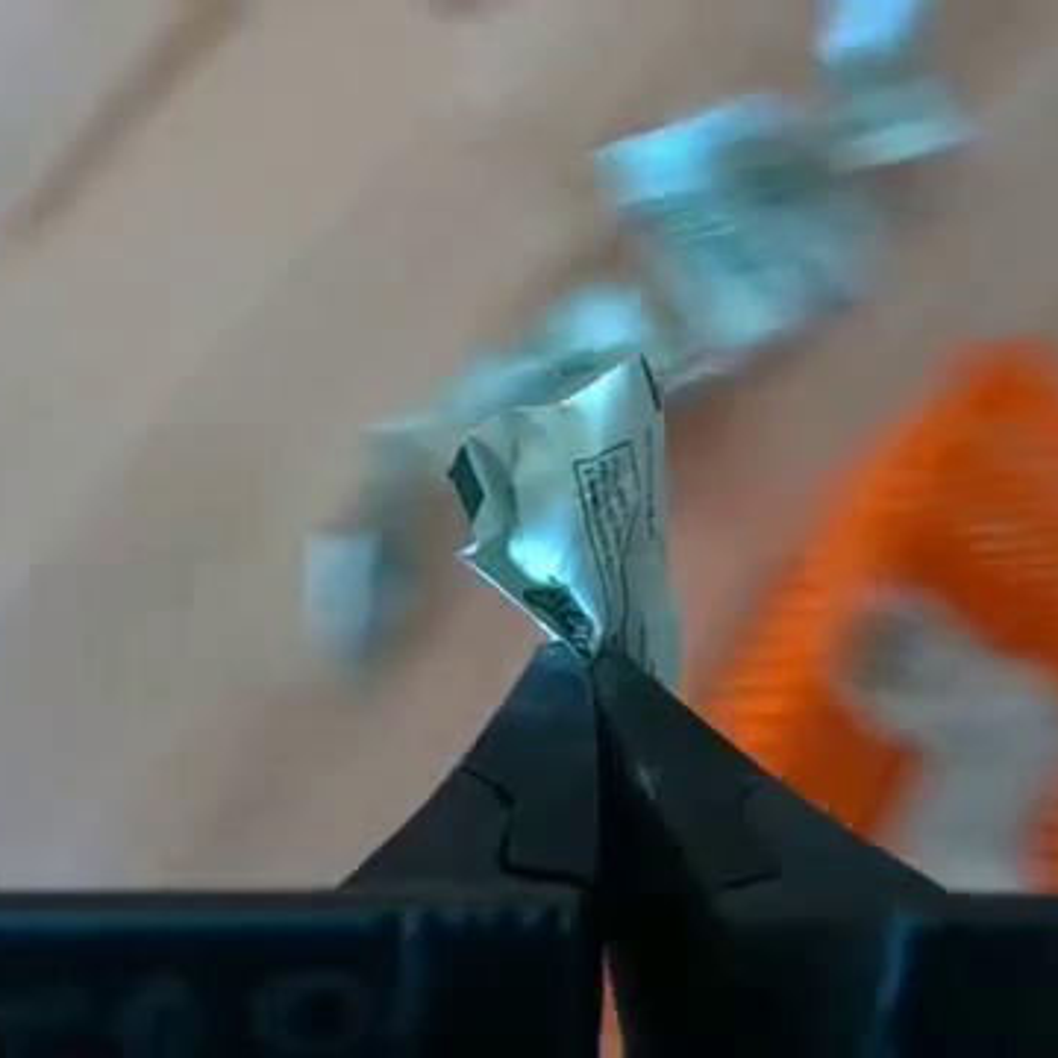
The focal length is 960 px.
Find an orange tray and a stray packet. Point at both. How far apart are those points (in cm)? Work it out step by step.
Orange tray: pixel (1018, 509), depth ≈ 22.8 cm
Stray packet: pixel (750, 218), depth ≈ 23.5 cm
Gap across the image ≈ 9.6 cm
Depth gap = 23.5 - 22.8 = 0.7 cm
Straight-line distance = sqrt(gap across the image^2 + depth gap^2) = sqrt(9.6^2 + 0.7^2) = 9.6 cm
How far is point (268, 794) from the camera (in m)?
0.206
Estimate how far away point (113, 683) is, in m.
0.201
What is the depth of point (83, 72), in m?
0.215
